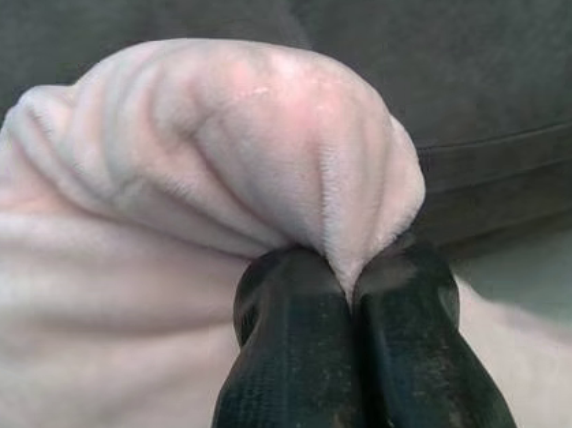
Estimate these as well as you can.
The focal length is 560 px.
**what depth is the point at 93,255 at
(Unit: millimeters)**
The camera is 117 millimeters from the point at 93,255.

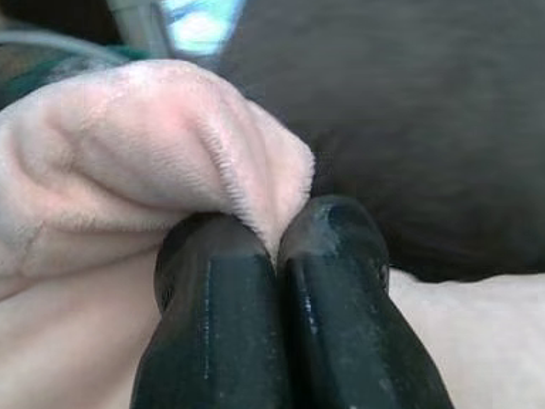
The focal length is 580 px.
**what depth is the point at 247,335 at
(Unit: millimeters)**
The camera is 63 millimeters from the point at 247,335.

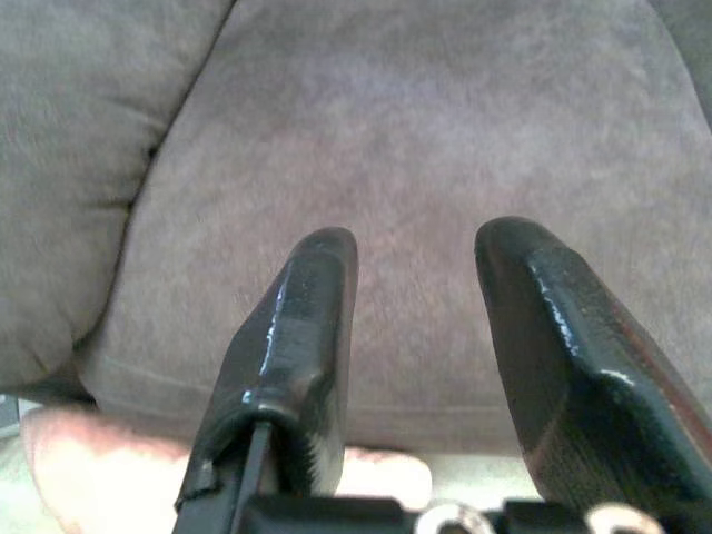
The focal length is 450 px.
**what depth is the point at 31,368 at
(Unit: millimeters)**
The camera is 303 millimeters from the point at 31,368.

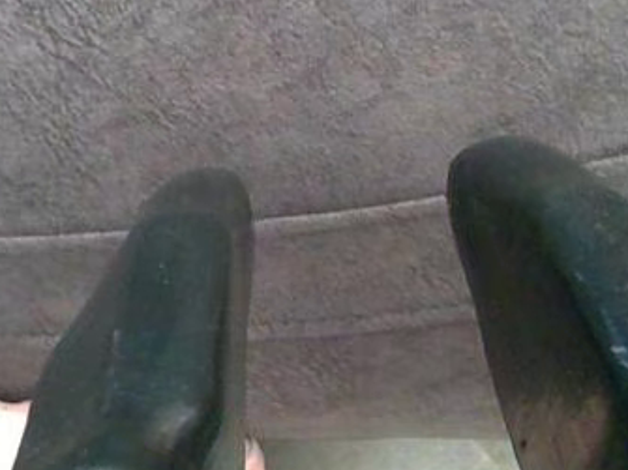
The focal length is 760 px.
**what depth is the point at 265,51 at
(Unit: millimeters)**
The camera is 155 millimeters from the point at 265,51.

